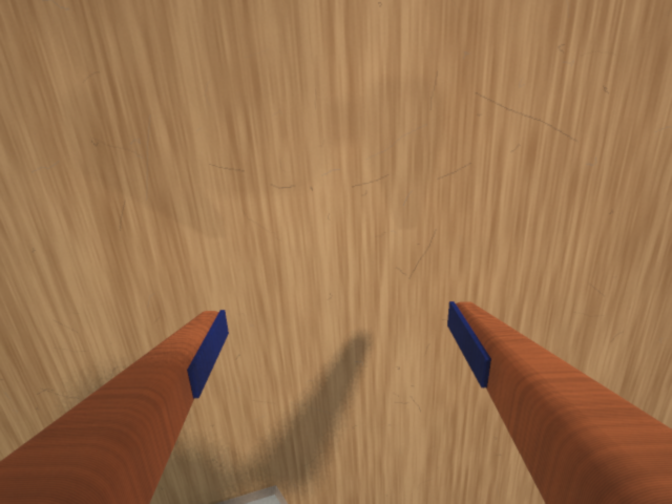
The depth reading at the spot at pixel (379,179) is 142 mm.
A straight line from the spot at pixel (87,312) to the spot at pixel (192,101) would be 102 mm long.
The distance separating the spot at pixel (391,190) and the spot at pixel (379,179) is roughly 7 mm.
